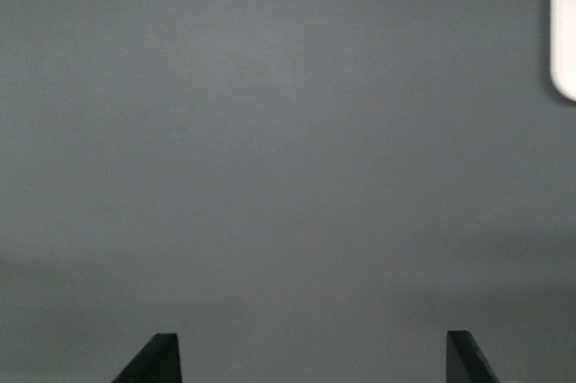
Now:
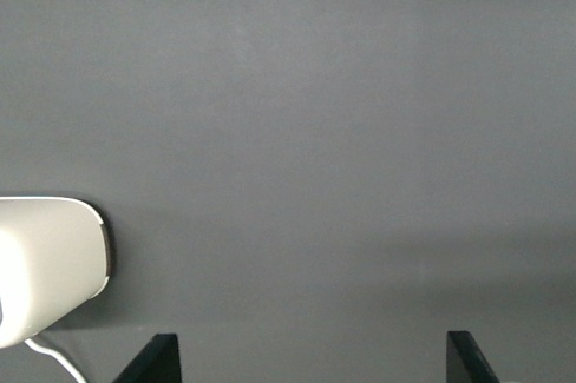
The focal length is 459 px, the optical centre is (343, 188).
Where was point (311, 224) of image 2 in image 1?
[133, 270]
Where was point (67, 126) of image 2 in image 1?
out of view
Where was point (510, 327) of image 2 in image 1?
out of view
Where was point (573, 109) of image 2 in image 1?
[421, 140]
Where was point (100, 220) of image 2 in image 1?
out of view
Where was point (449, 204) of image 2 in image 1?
[281, 252]
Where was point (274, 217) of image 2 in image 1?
[96, 261]
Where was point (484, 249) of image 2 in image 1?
[325, 305]
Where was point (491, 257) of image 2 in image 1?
[334, 315]
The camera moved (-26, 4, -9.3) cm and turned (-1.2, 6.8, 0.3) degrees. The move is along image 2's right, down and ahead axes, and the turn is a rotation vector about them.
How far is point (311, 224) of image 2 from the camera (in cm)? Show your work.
Same point in image 1: (133, 270)
Lens distortion: small
With the camera's turn undone = (133, 270) rotated by (1.2, -6.8, -0.3) degrees = (64, 266)
Parallax in x = 64 - 311 = -247 px
Pixels from centre = 64 - 343 = -279 px
Depth = (focal length * move right - pixels from centre * move ahead) / parallax = (459 * (-26) - (-279) * (-9.3)) / (-247) = (-11934 - 2594.7) / (-247) = -14528.7 / (-247) = 58.8 cm
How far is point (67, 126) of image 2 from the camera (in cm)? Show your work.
Same point in image 1: out of view, so can't triangulate
Estimated depth: about 57.5 cm
